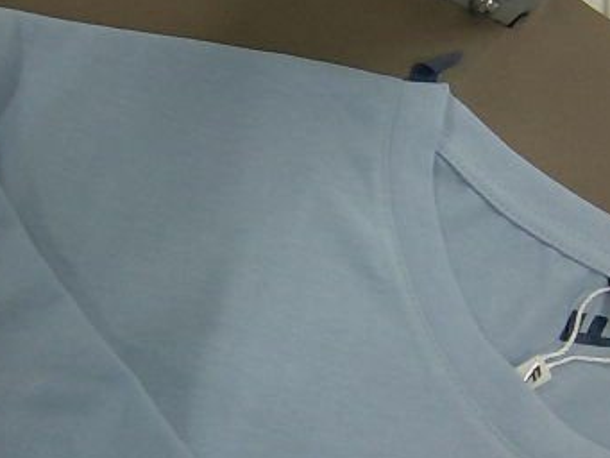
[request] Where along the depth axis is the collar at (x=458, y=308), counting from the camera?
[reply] 10.2 in
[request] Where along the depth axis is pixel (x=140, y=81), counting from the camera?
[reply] 9.6 in
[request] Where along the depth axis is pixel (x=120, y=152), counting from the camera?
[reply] 9.2 in
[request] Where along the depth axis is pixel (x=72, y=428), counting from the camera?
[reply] 7.5 in
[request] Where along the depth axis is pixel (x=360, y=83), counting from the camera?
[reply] 10.7 in
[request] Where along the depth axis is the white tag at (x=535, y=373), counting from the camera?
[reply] 10.3 in
